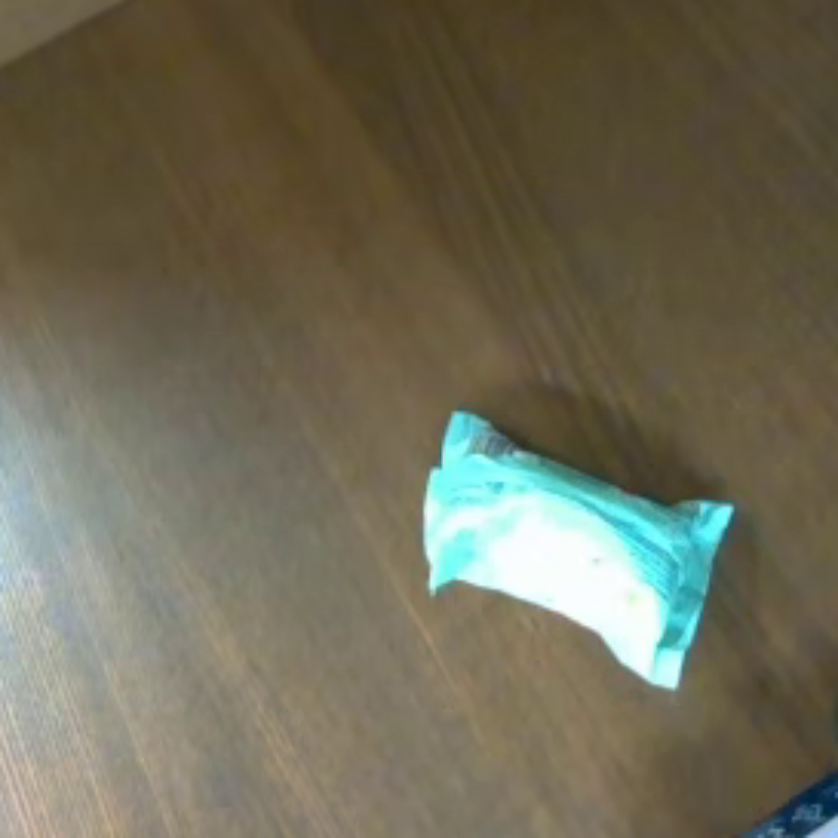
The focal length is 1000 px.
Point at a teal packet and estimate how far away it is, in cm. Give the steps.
Position in the image: (547, 538)
Opposite edges: (425, 501), (703, 598)
Apparent size = sqrt((703 - 425)**2 + (598 - 501)**2) = 294 px
Real size ~ 11.4 cm
Depth = focal length * real size / apparent size = 1000 * 11.4 / 294 = 38.8 cm
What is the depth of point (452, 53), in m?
0.514
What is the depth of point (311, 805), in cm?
40.1
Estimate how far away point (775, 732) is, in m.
0.389
